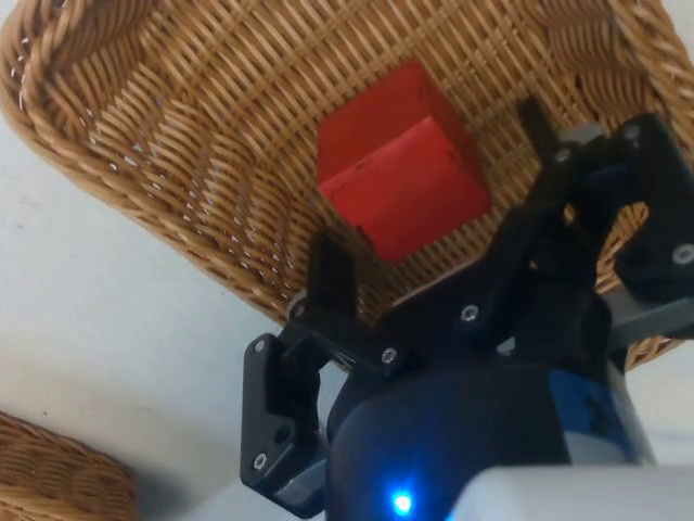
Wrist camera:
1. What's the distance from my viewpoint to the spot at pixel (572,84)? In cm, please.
27.6
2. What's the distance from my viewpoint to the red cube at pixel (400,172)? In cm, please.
23.1
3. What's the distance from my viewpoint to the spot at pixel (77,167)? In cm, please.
22.6
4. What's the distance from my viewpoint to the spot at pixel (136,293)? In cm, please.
35.3
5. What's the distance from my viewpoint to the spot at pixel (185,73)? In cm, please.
26.2
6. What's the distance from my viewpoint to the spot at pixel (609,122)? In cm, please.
27.9
